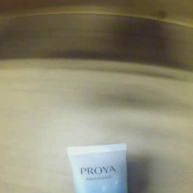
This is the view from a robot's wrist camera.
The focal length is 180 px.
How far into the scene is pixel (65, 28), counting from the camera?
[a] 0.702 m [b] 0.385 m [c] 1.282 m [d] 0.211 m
[d] 0.211 m

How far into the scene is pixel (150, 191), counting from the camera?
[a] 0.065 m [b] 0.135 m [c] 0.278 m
[b] 0.135 m

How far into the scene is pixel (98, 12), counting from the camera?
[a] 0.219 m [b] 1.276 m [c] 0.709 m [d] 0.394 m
[a] 0.219 m

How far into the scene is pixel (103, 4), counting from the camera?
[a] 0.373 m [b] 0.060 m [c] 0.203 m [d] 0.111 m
[c] 0.203 m

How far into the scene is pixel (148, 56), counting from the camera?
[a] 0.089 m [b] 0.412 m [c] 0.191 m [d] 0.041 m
[c] 0.191 m

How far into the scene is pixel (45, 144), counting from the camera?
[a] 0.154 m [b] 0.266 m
[a] 0.154 m

